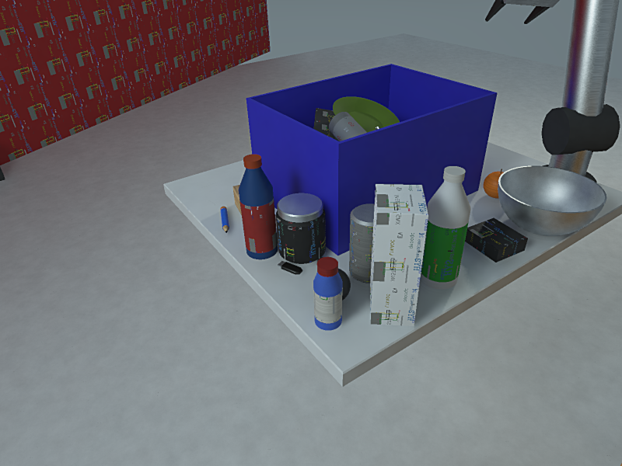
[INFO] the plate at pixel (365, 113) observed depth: 1005 mm
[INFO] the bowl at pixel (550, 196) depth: 958 mm
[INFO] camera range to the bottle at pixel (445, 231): 710 mm
